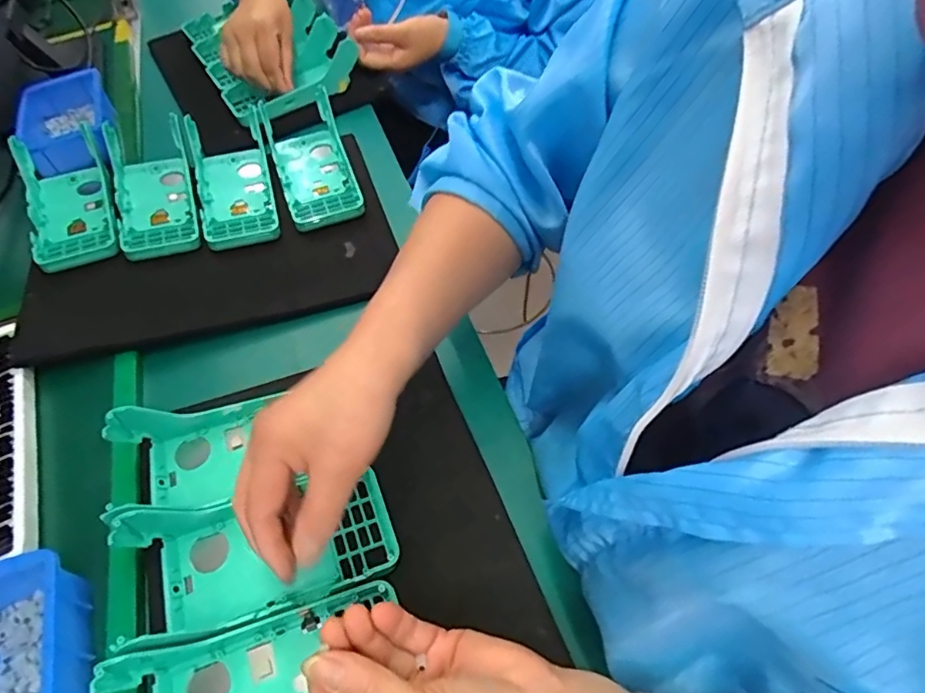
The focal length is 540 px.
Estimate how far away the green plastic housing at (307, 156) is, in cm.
57.5
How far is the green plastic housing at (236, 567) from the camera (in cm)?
35.0
